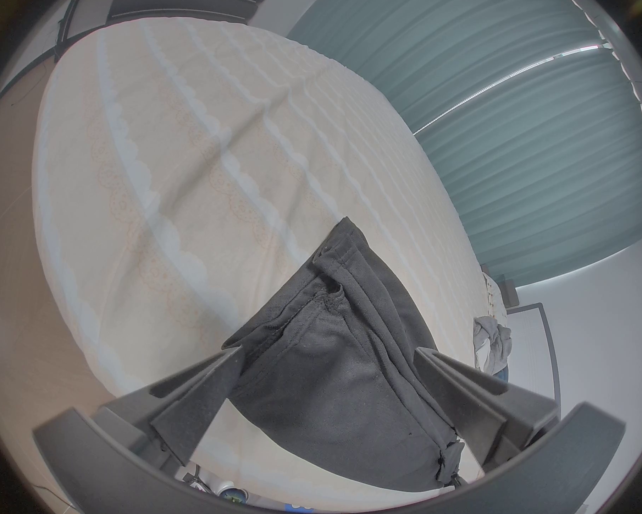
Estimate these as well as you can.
**Question:** how far is point (249, 245) from point (466, 336) in real life
In cm, please. A rough figure will do.
**Answer:** 63cm

**Question:** Less than 19cm between the lens and point (466, 336)? Reply YES or NO.
**Answer:** NO

**Question:** quick check: point (348, 163) or point (271, 262) closer to cam?
**Answer:** point (271, 262)

**Question:** In this picture, how far from the camera is point (249, 245) in cm? A rough figure will do.
**Answer:** 13cm

**Question:** Where along the depth axis is point (231, 186), counting from the camera in cm? A rough figure will do.
**Answer:** 14cm

**Question:** Find the distance between point (469, 239) and point (271, 262). In cm, please. A rough figure will do.
**Answer:** 186cm

**Question:** Give me the depth of point (344, 113). In cm, please. A rough figure will do.
**Answer:** 33cm

